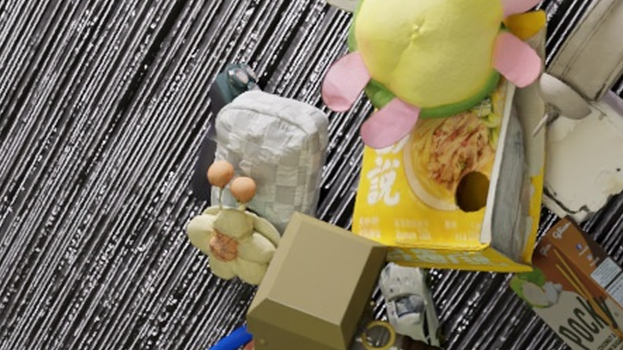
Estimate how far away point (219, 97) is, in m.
1.227
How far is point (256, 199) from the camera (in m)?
1.137
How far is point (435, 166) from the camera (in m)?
1.074
